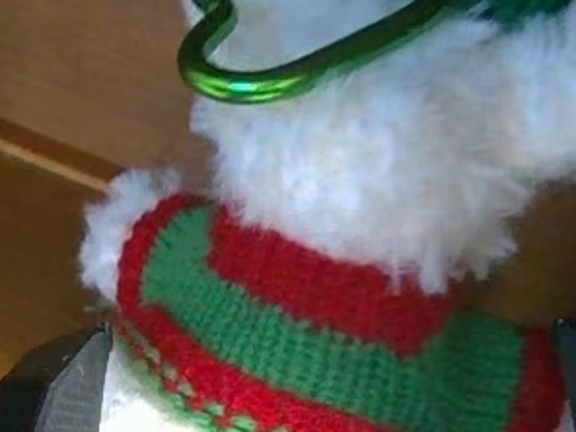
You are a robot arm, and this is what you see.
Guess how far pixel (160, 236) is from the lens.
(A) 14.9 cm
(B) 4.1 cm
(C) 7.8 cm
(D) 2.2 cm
(A) 14.9 cm
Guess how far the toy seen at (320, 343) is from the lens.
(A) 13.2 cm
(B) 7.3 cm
(A) 13.2 cm
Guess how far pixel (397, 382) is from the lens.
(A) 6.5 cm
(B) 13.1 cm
(B) 13.1 cm
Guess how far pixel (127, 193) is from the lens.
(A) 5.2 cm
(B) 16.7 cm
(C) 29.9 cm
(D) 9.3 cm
(B) 16.7 cm
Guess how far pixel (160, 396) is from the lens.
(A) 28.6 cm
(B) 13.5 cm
(B) 13.5 cm
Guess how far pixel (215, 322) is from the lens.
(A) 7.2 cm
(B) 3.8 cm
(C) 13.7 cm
(C) 13.7 cm
